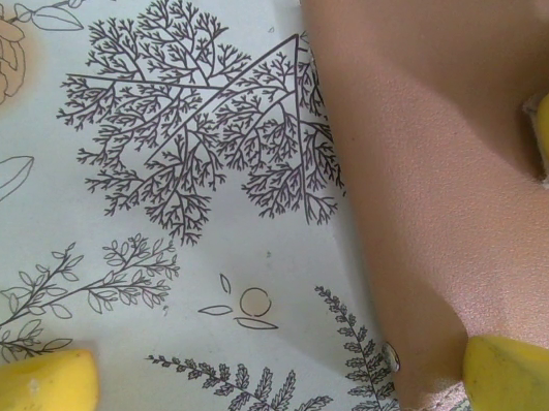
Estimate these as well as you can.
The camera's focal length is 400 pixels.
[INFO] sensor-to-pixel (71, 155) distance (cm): 9.6
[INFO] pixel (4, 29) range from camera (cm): 9.7
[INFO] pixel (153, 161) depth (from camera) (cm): 9.8
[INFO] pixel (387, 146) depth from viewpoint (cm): 9.2
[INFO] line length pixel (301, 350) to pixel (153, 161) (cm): 5.9
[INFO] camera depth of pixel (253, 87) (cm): 10.1
